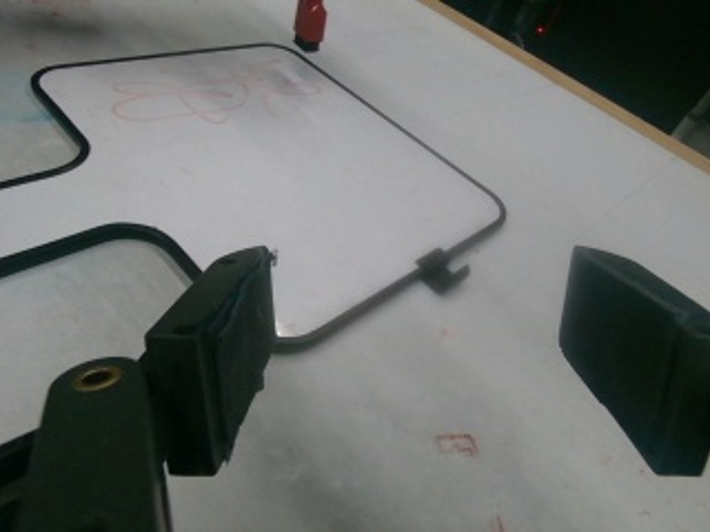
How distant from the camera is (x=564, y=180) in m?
0.298

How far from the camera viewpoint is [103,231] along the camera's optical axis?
7.08 inches

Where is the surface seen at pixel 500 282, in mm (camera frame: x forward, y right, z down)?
(217, 67, 8)

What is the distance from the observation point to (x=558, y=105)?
0.386 meters

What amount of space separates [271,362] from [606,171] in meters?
0.273

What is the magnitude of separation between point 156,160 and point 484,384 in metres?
0.167

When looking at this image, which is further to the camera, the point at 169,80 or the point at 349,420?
the point at 169,80

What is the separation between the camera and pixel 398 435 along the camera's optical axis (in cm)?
15.4

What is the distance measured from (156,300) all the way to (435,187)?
14.8cm

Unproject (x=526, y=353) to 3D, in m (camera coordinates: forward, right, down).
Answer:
(0.190, 0.069, 0.035)

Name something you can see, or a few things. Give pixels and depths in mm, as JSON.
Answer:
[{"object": "flower", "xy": [211, 94], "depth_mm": 265}, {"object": "small black clip", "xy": [442, 269], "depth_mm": 208}]

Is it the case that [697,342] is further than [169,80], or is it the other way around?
[169,80]

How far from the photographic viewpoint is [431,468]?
5.85 inches

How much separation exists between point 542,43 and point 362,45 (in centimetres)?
176.0

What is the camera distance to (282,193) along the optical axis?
220mm

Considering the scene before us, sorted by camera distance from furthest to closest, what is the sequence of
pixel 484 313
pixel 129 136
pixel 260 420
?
pixel 129 136, pixel 484 313, pixel 260 420

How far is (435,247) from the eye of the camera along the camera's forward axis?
217 millimetres

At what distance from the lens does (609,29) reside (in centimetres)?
159.2
